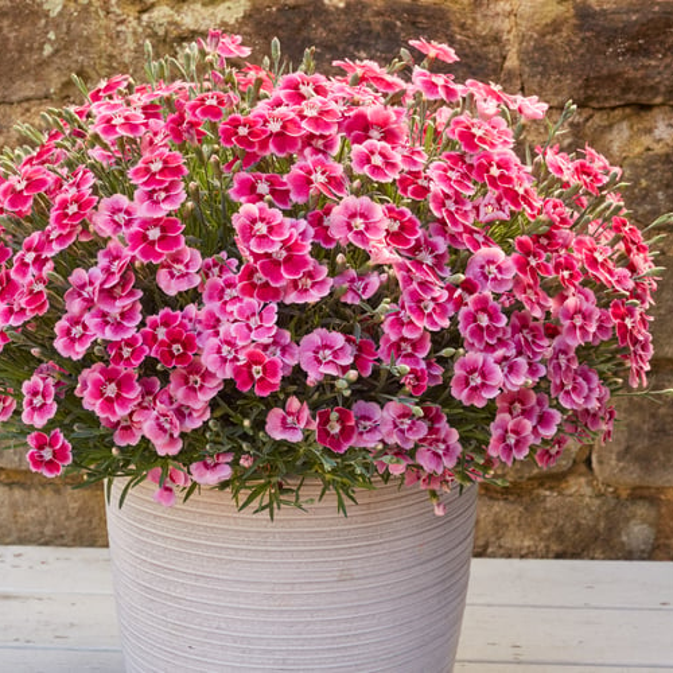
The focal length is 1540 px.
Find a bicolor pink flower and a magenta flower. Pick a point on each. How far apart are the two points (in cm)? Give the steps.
Bicolor pink flower: at (260, 189), depth ≈ 82.9 cm
Magenta flower: at (357, 221), depth ≈ 81.4 cm
Difference across the image ≈ 5.5 cm
Depth difference = 82.9 − 81.4 = 1.5 cm
Distance = √(difference across the image² + depth difference²) = √(5.5² + 1.5²) = 5.7 cm
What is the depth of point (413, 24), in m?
1.281
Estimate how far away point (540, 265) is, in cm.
85.0
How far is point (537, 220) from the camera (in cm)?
85.4
